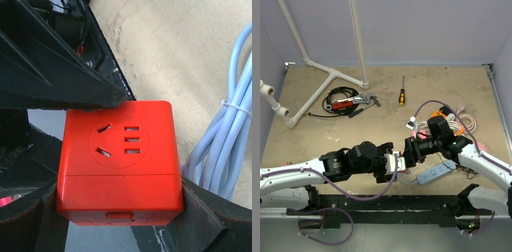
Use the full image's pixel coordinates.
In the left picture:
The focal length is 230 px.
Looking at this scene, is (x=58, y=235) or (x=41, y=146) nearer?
(x=58, y=235)

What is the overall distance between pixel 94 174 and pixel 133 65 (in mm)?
257

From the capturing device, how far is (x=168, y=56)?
285 mm

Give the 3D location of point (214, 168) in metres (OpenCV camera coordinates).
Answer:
(0.064, 0.031, 0.164)

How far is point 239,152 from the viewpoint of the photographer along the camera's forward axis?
0.169 meters

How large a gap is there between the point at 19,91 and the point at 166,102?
3.01 inches

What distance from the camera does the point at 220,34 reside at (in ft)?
0.753

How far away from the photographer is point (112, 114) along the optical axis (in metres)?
0.126

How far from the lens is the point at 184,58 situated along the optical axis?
0.266m

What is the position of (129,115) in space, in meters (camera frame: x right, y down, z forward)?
(0.002, -0.006, 0.125)

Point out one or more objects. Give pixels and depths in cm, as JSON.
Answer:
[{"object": "red socket cube", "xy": [120, 157], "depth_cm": 11.3}]

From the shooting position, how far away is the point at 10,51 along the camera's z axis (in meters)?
0.106

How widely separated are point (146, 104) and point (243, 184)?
0.149 meters

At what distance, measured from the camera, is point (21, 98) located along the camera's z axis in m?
0.096

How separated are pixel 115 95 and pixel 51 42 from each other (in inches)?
1.72

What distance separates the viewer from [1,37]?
104 mm

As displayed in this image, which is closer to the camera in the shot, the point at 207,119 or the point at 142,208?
the point at 142,208

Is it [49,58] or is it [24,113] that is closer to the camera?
[49,58]
